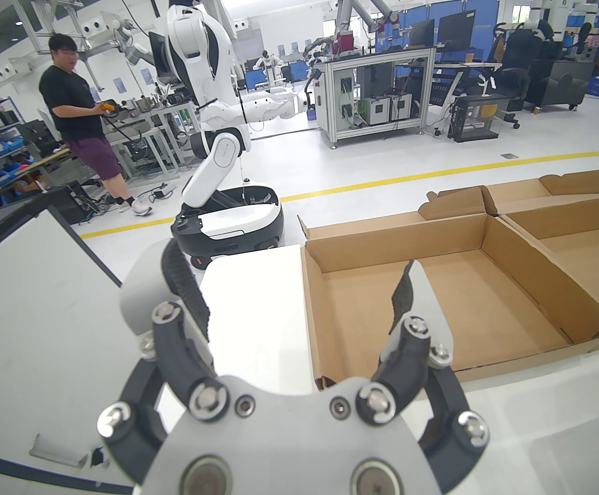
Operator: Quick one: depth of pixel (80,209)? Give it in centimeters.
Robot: Looks like 266.7 centimeters.
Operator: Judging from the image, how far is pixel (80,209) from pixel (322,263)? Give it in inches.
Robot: Approximately 140.5 inches.
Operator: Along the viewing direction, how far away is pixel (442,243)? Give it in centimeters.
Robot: 38.2 centimeters or so.
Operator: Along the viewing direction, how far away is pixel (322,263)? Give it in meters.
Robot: It's 0.402 meters away.
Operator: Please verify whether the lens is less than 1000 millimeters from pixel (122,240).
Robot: No.
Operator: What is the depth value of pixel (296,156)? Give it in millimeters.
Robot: Roughly 2977 millimeters.
